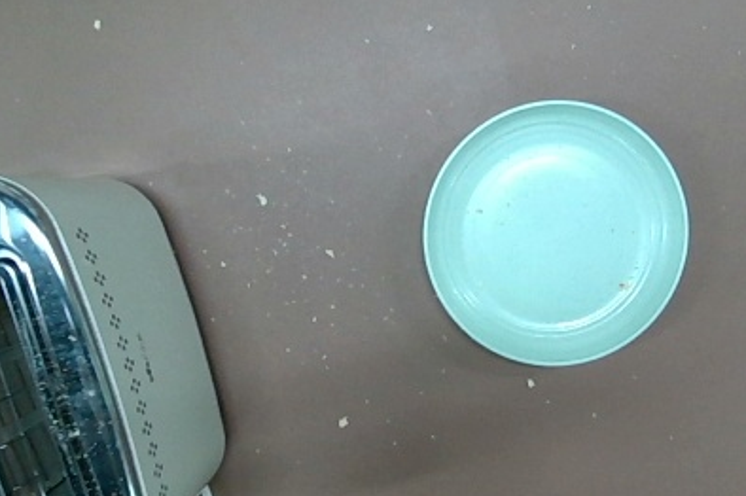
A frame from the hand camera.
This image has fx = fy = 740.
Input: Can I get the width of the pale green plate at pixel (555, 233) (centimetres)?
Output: Roughly 20.0 cm.
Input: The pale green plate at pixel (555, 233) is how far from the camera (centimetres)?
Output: 56.3 cm from the camera.
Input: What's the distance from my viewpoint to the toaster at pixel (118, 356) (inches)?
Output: That's 16.3 in.
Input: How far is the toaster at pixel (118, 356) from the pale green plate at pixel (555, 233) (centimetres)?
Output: About 31.8 cm.
